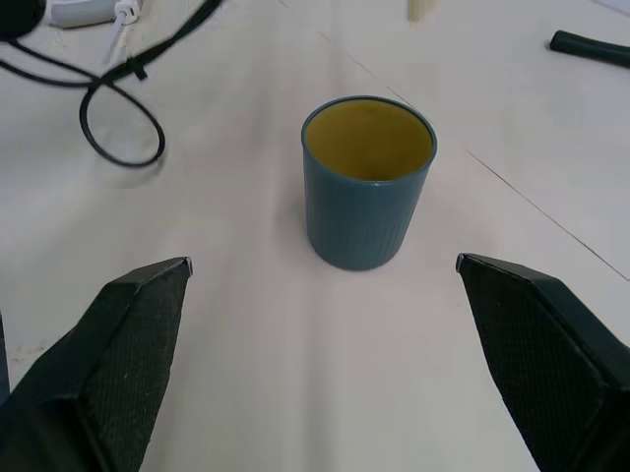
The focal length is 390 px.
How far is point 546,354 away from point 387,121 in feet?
0.678

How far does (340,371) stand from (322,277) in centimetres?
6.6

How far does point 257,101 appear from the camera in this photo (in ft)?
1.313

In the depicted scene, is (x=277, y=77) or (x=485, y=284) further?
(x=277, y=77)

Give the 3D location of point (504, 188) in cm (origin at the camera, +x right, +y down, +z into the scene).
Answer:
(16.5, -3.9, 32.8)

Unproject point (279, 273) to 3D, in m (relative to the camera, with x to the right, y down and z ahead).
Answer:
(-0.021, 0.028, 0.275)

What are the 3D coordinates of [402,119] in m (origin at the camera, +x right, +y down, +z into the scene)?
(0.058, -0.072, 0.244)

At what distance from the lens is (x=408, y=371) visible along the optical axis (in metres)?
0.232

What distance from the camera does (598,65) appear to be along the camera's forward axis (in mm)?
454

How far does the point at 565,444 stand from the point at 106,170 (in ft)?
1.189

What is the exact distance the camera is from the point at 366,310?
0.846ft

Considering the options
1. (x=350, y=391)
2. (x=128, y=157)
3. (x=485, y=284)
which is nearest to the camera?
(x=485, y=284)

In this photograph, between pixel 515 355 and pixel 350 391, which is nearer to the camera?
pixel 515 355

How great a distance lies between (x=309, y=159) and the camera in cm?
21.8

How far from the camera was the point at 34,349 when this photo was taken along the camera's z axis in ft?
0.813

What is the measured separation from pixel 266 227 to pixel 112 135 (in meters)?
0.183

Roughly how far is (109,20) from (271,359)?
0.479 m

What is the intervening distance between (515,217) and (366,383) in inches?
7.20

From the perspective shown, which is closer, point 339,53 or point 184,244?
point 184,244

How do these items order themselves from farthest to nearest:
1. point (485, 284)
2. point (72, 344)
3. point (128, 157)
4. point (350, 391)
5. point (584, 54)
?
1. point (584, 54)
2. point (128, 157)
3. point (350, 391)
4. point (485, 284)
5. point (72, 344)

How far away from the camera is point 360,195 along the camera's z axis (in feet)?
0.699

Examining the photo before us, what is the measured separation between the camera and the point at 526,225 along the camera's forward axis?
0.304 m

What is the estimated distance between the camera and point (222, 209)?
0.311m
